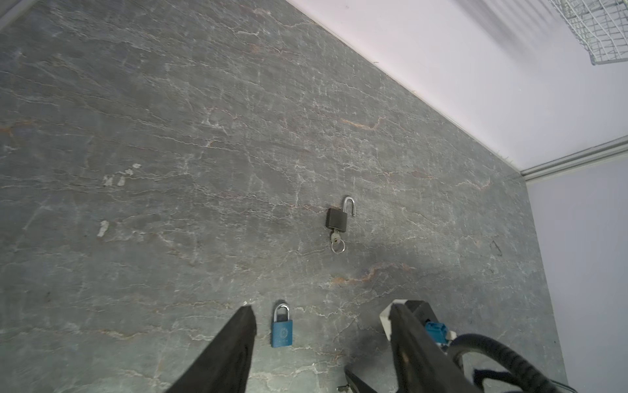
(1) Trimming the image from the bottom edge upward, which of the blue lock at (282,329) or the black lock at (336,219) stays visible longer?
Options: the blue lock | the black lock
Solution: the black lock
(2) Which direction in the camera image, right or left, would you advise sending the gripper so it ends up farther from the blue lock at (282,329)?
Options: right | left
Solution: right
